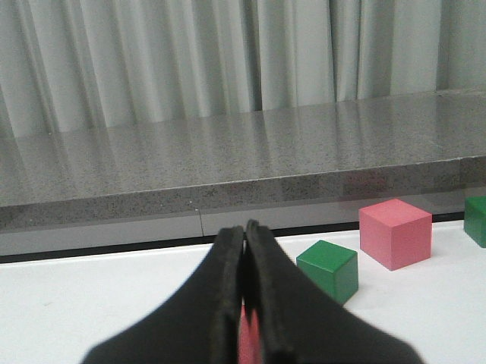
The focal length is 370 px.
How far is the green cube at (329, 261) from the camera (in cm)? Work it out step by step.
Real size ≈ 6.8 cm
Opposite edges: (313, 245), (357, 289)
Apparent size = √((357 − 313)² + (289 − 245)²) = 62 px
Depth = focal length × real size / apparent size = 370 × 6.8 / 62 = 40.6 cm
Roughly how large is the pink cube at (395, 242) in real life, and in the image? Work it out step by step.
Real size ≈ 9.3 cm
Opposite edges: (395, 199), (395, 269)
Apparent size = 269 − 199 = 70 px
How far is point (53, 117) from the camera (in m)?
1.173
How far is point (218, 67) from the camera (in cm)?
113.9
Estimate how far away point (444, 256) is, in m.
0.473
